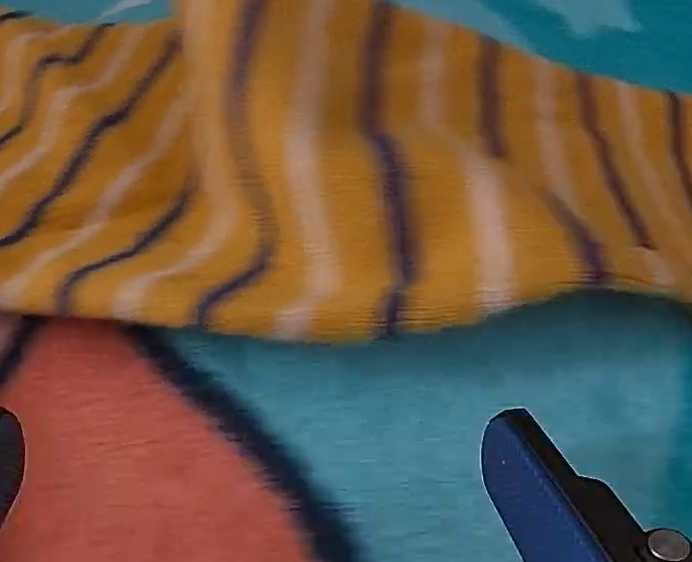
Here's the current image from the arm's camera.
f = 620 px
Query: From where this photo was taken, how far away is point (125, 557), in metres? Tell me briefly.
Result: Roughly 0.134 meters.
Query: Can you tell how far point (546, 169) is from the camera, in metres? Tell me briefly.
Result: 0.190 meters.
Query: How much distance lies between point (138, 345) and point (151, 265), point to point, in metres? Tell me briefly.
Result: Estimated: 0.024 meters.
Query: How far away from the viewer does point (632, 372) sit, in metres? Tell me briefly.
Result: It's about 0.159 meters away.
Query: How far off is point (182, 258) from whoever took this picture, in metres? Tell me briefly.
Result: About 0.163 meters from the camera.
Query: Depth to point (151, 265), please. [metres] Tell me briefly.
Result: I'd say 0.163 meters.
